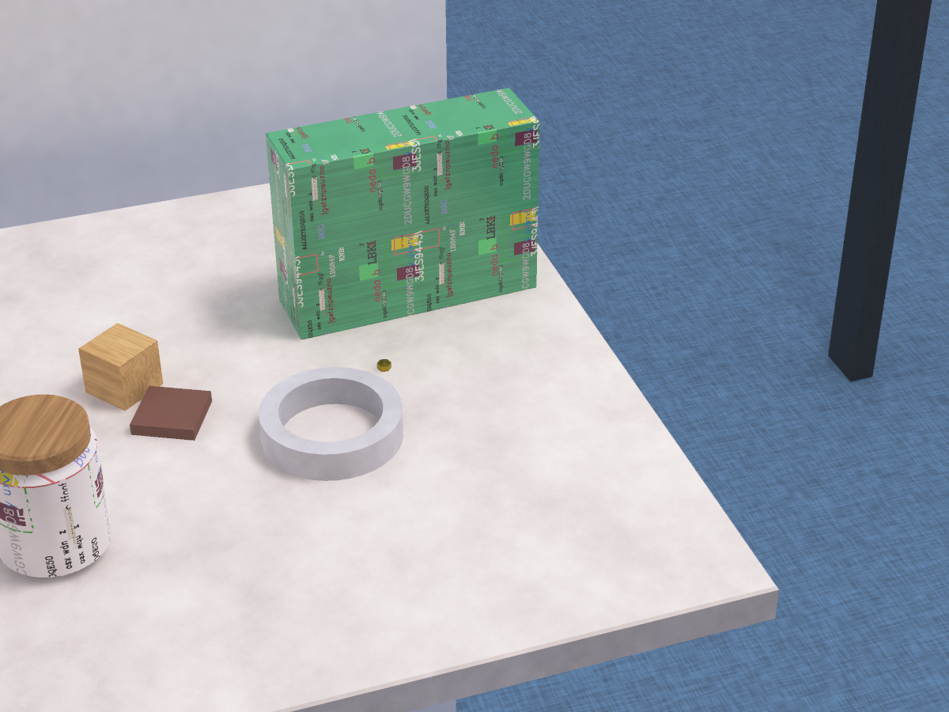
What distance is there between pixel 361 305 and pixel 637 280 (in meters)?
1.790

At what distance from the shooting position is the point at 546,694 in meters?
2.332

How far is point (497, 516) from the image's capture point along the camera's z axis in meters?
1.218

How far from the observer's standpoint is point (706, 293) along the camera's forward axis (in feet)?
10.188

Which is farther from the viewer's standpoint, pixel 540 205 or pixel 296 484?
pixel 540 205

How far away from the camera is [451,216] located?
137.9 cm

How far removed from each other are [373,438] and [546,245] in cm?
201.3

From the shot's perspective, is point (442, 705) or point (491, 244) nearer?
point (491, 244)

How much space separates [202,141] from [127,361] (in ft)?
1.388

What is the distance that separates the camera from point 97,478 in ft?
3.786

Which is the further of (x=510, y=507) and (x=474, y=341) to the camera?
(x=474, y=341)

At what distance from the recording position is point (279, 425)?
1.264m

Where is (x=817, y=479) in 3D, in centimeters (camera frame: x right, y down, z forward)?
(52.2, 18.7, 269.1)

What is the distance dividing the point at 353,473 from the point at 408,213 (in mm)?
225

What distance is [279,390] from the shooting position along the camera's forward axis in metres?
1.298

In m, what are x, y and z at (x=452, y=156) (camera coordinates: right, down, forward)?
(-0.017, -0.152, 1.349)

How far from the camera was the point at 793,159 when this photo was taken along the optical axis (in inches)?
137.53
